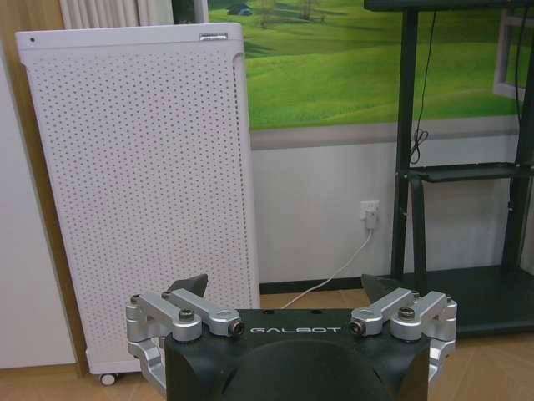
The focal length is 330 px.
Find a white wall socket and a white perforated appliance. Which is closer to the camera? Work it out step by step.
White wall socket: at (368, 205), depth ≈ 149.2 cm
White perforated appliance: at (142, 110), depth ≈ 85.5 cm
Depths: 85.5 < 149.2
Closer to the camera: white perforated appliance
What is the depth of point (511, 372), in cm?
105.7
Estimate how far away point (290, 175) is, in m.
1.452
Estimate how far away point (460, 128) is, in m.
1.413
